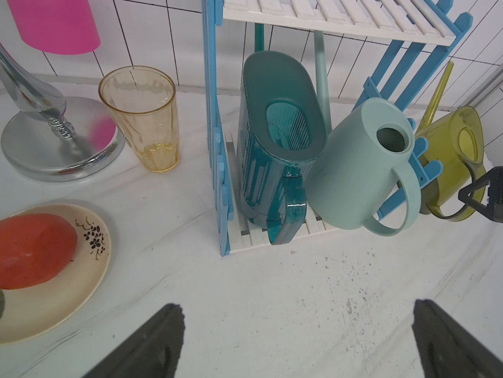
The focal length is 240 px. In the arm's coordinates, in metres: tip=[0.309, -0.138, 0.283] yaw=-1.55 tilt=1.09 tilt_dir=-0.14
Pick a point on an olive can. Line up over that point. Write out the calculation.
Olive can: pixel (449, 183)
Spot straight below the gripper: (230, 337)
Gap right in the image ≈ 0.315 m
Gap up in the image ≈ 0.194 m
Image right, in the arm's axes = (cos(yaw), sin(yaw)) = (cos(-1.55), sin(-1.55)) = (0.021, -1.000)
Image up, in the arm's axes = (-sin(yaw), cos(yaw)) = (1.000, 0.021)
Move = gap right * image right + gap up * image up = 0.315 * (0.021, -1.000) + 0.194 * (1.000, 0.021) = (0.201, -0.311) m
Target = tip + move = (0.309, -0.138) + (0.201, -0.311) = (0.510, -0.449) m
Length of the move = sqrt(0.201^2 + (-0.311)^2) = 0.370 m
Lined up already (within 0.02 m)? 0.370 >= 0.02, so no
